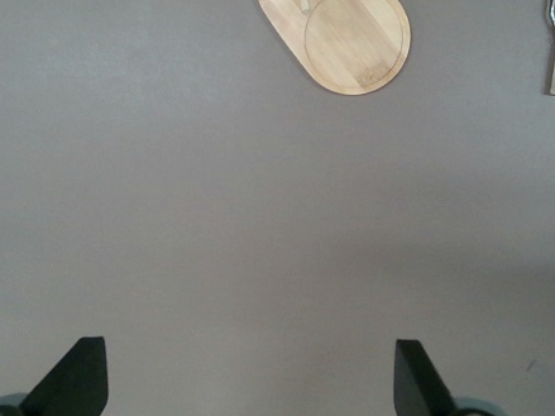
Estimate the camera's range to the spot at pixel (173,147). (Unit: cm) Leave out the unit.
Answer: 62.9
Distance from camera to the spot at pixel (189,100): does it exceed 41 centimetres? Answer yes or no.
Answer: Yes
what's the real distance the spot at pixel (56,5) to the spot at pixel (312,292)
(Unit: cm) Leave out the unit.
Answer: 49.3
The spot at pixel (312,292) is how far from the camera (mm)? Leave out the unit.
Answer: 658
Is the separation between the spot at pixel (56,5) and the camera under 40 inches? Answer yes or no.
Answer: Yes
